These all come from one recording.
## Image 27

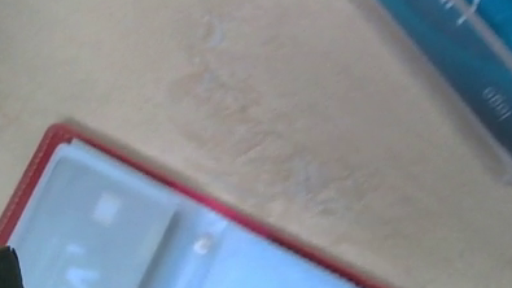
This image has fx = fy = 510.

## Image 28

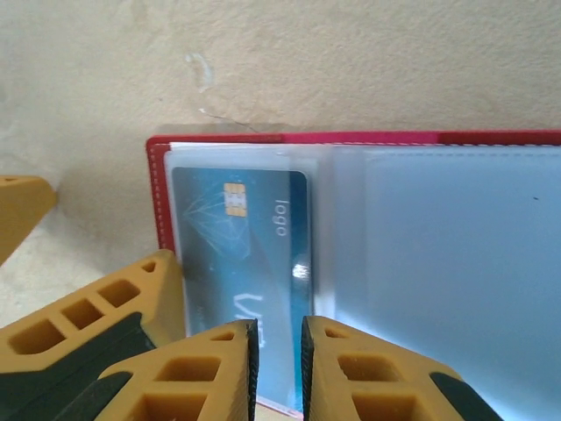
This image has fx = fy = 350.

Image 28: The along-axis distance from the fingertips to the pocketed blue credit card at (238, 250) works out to 3 centimeters.
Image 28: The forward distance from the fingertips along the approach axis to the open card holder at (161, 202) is 5 centimeters.
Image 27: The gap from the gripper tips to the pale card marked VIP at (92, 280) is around 12 centimeters.
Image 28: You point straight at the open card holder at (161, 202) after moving 5 centimeters left and 1 centimeter up.
